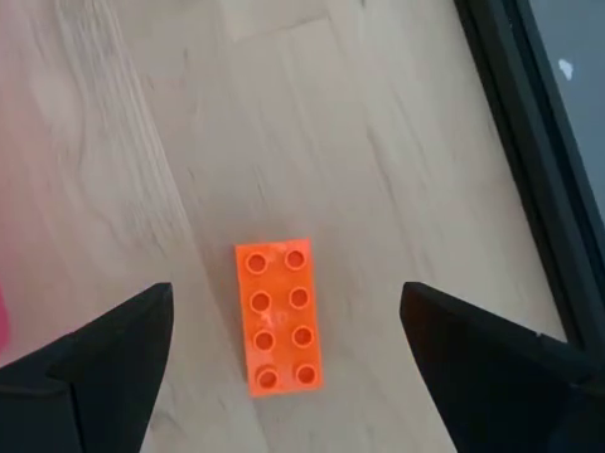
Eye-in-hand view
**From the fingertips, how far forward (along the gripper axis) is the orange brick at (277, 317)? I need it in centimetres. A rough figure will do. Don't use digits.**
Four centimetres

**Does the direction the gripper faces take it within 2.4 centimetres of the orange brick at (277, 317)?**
No

